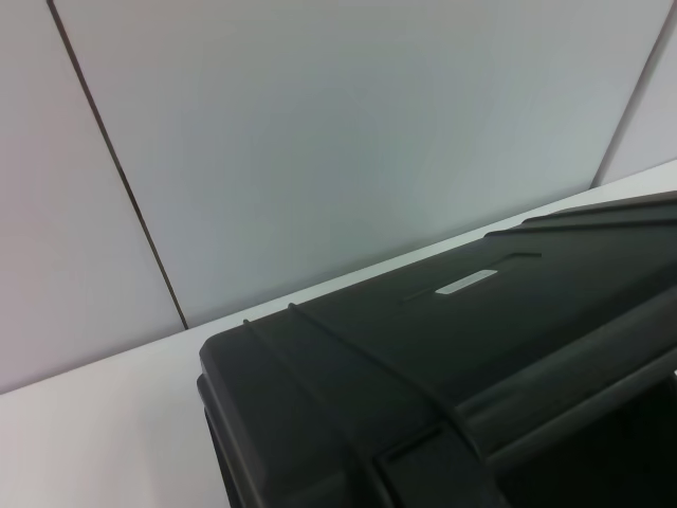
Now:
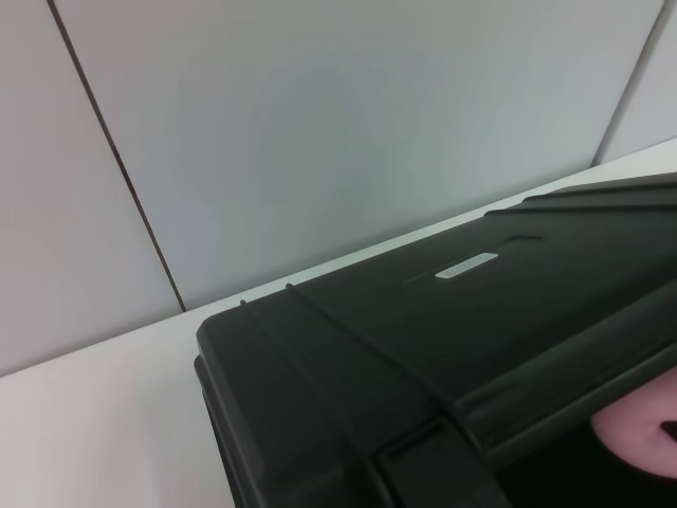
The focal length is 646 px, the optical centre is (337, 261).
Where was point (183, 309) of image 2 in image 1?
[185, 327]
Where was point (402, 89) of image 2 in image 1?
[405, 109]
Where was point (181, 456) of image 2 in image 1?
[181, 476]
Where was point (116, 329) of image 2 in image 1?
[117, 347]
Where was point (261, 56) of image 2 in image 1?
[267, 75]
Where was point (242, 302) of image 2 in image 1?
[245, 321]
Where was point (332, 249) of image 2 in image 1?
[334, 267]
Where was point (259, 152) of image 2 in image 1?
[263, 170]
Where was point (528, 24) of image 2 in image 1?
[530, 46]
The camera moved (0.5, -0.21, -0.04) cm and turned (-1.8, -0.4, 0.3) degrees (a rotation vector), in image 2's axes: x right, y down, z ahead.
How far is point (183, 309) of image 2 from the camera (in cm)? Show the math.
In image 1: (185, 327)
Lens distortion: small
With the camera's turn undone = (185, 327) rotated by (1.8, 0.4, -0.3) degrees = (190, 307)
Shift in x = 190 − 183 = 7 px, too small to triangulate
Depth by eye ≈ 52.9 cm
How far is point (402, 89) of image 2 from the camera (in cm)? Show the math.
In image 1: (405, 109)
Lens distortion: small
With the camera's turn undone = (405, 109) rotated by (1.8, 0.4, -0.3) degrees = (409, 87)
Shift in x = 409 − 402 = 7 px, too small to triangulate
Depth by eye ≈ 45.8 cm
